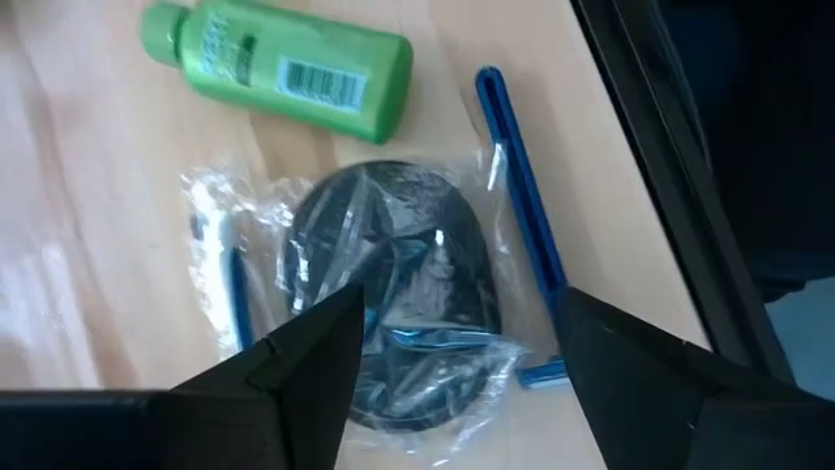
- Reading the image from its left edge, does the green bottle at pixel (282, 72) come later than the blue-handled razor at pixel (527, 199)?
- no
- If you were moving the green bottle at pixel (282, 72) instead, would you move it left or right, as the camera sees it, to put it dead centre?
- right
